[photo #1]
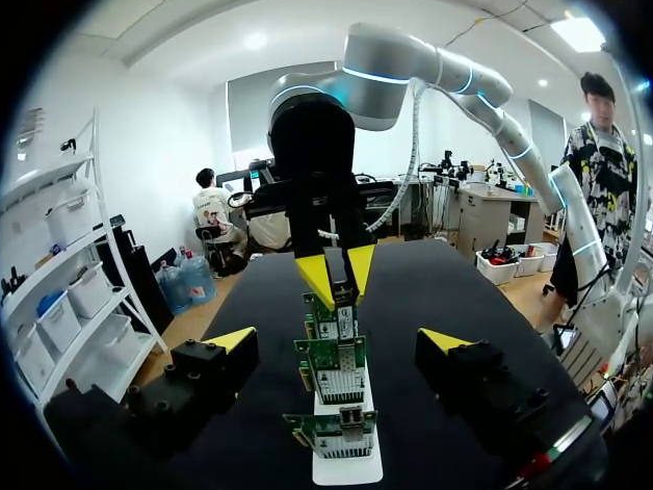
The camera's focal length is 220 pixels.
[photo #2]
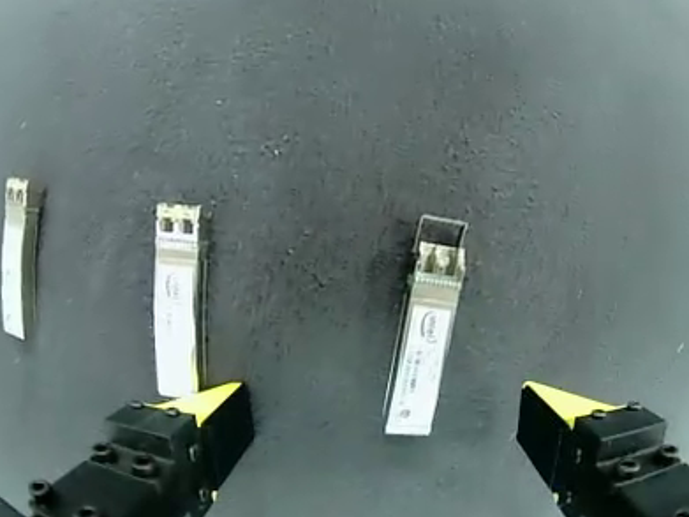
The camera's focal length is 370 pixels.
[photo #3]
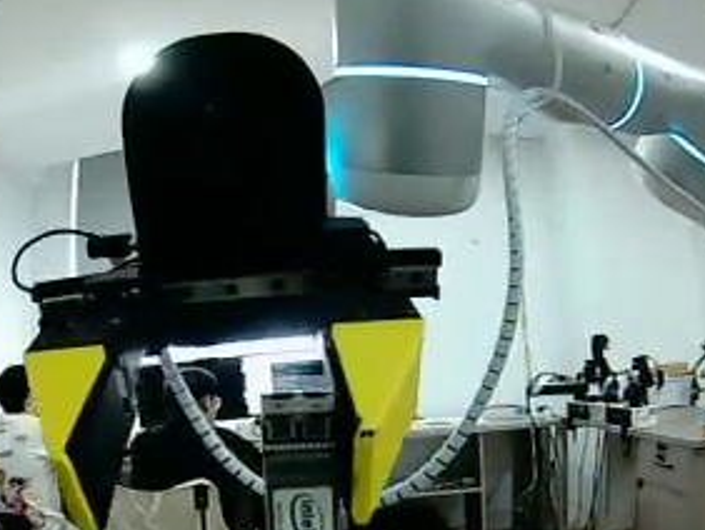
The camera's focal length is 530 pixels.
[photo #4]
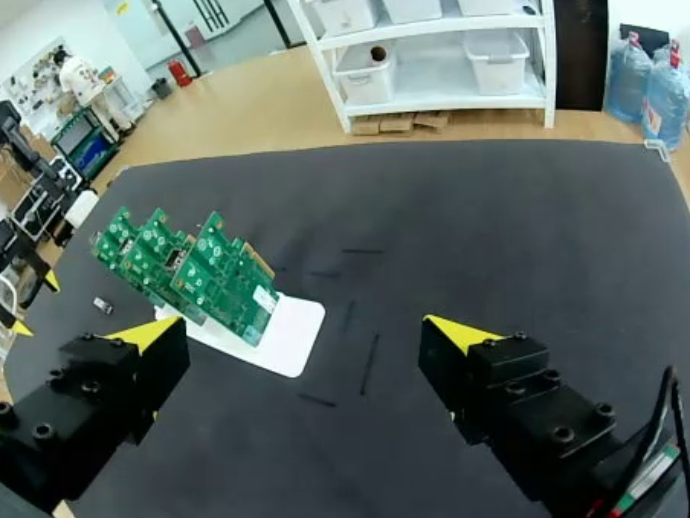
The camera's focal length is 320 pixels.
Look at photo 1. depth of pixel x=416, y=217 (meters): 2.8
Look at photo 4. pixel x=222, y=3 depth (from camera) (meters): 2.6
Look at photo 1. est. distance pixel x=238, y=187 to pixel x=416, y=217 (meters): 2.5
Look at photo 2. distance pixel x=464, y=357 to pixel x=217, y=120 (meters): 0.1
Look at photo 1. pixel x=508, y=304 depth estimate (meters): 0.3
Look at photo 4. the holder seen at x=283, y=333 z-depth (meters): 0.3
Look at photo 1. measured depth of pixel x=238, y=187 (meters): 2.9
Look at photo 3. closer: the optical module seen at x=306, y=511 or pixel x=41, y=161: optical module seen at x=306, y=511
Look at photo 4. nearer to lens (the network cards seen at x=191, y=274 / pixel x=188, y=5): network cards seen at x=191, y=274
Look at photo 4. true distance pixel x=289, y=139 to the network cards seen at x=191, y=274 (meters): 1.9
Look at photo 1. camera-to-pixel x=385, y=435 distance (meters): 0.2
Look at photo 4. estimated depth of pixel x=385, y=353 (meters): 0.3
